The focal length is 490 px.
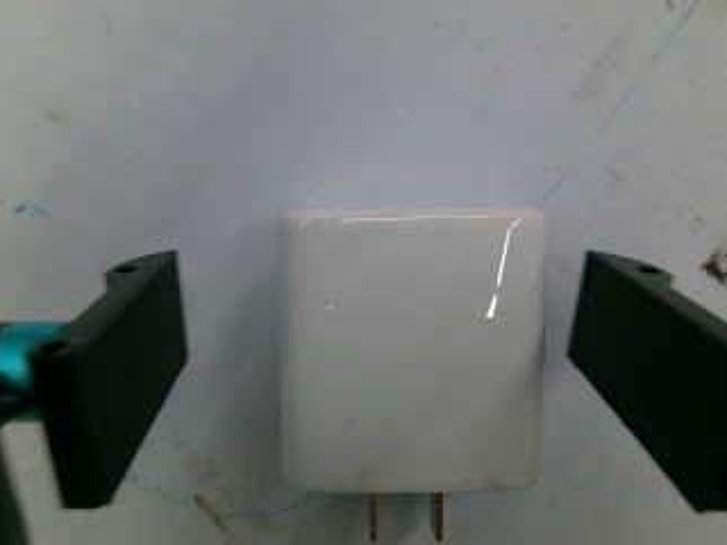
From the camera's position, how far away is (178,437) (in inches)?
4.28

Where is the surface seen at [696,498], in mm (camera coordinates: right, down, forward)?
(45, 31, 69)

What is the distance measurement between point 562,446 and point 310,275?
0.239ft

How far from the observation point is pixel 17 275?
4.10 inches

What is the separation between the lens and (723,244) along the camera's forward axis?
113 millimetres

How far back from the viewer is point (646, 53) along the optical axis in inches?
4.30

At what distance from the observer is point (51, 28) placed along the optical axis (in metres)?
0.10

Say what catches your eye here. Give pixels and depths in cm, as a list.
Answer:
- white plug adapter (412, 346): 8.5 cm

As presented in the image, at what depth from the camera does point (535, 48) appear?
0.11 metres

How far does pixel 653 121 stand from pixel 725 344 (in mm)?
64

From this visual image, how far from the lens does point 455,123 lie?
108 millimetres

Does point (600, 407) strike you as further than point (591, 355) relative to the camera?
Yes

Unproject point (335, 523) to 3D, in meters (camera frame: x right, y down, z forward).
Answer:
(-0.007, 0.057, 0.112)

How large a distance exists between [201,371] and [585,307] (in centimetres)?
8.0

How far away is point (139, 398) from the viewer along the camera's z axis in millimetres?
75

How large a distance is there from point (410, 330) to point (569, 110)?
0.06m
